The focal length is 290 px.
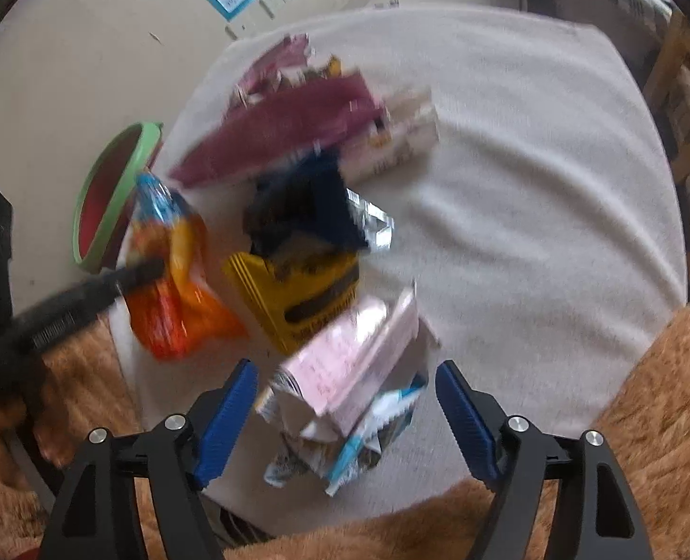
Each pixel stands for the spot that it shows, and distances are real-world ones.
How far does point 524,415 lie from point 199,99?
0.46m

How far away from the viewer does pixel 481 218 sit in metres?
0.16

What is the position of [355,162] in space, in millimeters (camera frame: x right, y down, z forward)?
(6, -64, 151)

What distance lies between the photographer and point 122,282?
13.3 cm

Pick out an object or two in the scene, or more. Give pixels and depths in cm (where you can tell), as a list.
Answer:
- maroon bag (293,123): 13.3 cm
- pale pink wrapper (346,355): 11.0 cm
- yellow packet (298,298): 12.8 cm
- dark blue bag (308,208)

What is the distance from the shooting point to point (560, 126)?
146 millimetres

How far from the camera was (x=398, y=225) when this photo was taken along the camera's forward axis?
17.2 cm

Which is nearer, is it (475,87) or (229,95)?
(475,87)

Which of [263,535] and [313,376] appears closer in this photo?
[313,376]

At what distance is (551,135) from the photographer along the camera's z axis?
148 mm

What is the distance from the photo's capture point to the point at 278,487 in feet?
0.53

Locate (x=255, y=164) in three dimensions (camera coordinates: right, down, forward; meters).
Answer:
(-0.048, -0.063, 0.144)

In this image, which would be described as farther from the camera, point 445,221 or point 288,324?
point 445,221

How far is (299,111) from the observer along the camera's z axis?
130 millimetres

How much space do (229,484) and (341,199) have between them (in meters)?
0.22

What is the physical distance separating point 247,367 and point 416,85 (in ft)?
0.75

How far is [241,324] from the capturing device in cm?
19.0

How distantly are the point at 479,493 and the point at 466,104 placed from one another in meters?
0.26
